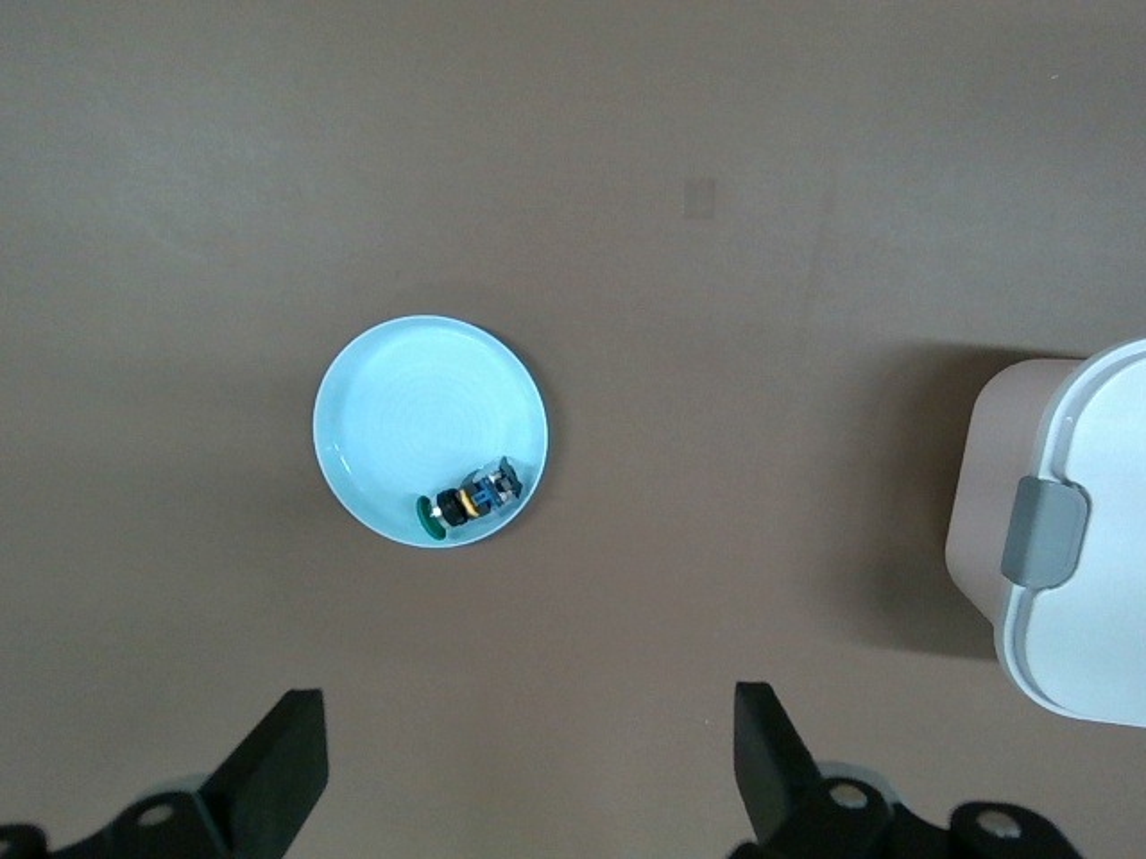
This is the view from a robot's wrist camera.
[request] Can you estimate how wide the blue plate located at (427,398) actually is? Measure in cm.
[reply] 18.3cm
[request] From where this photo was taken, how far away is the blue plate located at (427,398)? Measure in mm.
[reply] 548mm
